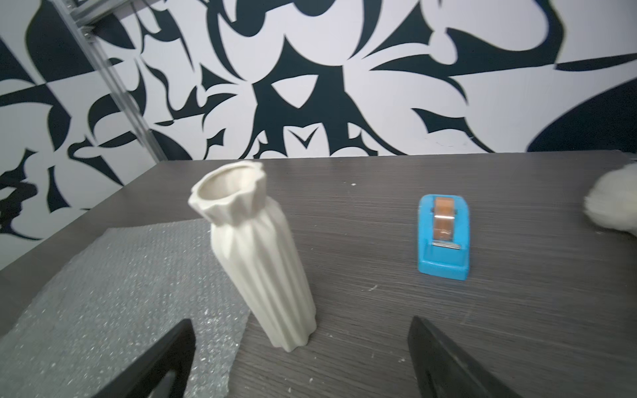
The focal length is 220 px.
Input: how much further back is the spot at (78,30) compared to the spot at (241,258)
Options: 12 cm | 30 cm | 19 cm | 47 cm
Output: 47 cm
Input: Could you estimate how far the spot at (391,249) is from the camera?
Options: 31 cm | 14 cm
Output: 31 cm
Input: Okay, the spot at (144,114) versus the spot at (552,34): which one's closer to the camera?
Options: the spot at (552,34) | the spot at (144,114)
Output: the spot at (552,34)
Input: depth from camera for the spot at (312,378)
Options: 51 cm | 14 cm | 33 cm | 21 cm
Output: 21 cm
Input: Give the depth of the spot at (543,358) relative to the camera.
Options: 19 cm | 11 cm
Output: 19 cm
